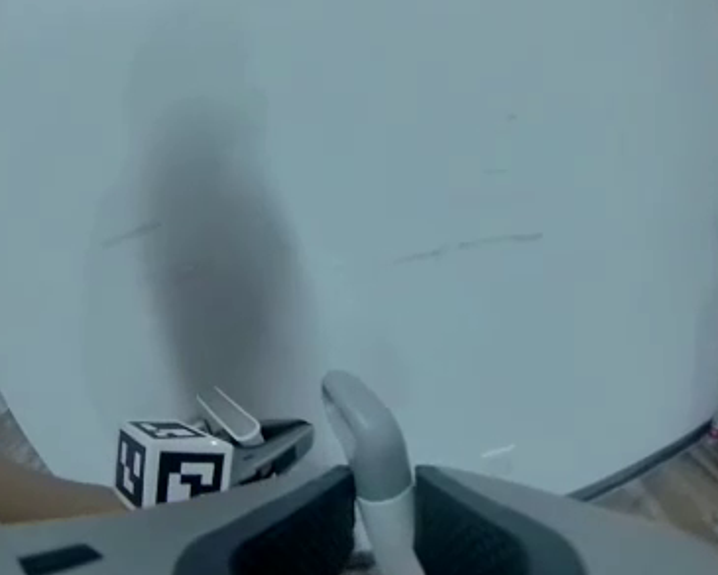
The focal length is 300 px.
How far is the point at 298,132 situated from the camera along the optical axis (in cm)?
42.9

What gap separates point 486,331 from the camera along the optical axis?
514 mm

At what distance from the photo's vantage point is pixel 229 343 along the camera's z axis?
50.2 cm

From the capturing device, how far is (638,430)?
61.1cm

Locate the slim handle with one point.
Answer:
(370, 447)

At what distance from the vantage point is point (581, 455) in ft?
2.020

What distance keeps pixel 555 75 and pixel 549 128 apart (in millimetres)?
103

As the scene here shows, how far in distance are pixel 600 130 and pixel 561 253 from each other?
252 mm

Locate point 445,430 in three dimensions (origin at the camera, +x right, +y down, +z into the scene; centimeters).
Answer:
(18.0, 30.1, 56.5)

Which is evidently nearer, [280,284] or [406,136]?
[406,136]

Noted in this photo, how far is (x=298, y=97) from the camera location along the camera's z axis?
41.5cm

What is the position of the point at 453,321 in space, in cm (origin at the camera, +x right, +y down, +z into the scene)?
(16.8, 6.0, 50.8)

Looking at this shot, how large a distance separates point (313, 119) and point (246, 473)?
46.2 centimetres

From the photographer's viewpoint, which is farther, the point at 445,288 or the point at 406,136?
the point at 445,288

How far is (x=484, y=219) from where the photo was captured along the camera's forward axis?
466mm

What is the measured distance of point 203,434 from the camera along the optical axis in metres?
0.212

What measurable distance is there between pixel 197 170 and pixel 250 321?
0.260 meters
